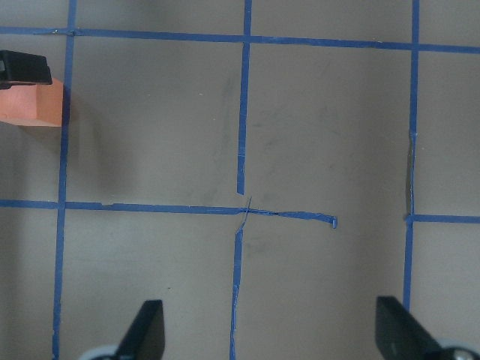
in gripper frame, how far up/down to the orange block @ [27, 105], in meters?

up: 0.122

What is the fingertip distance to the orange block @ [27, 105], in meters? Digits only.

0.401

